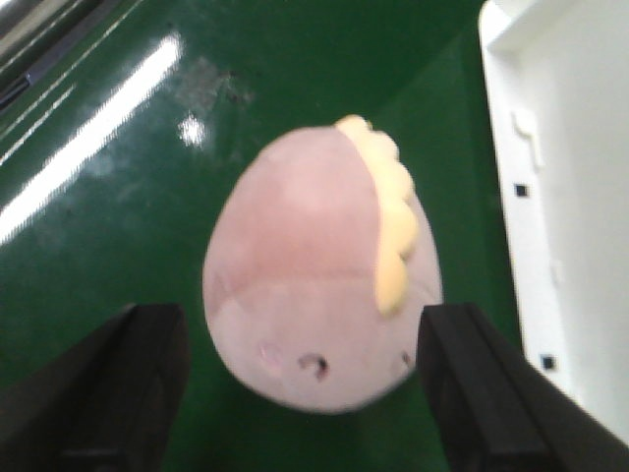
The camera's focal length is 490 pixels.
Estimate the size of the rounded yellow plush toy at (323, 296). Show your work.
Real size: about 10.4 cm
Edges: (282, 136), (353, 408)
Apparent size = sqrt((353 - 282)^2 + (408 - 136)^2) = 281 px
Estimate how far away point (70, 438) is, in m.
0.07
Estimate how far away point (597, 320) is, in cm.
21.9
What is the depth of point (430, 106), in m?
0.25
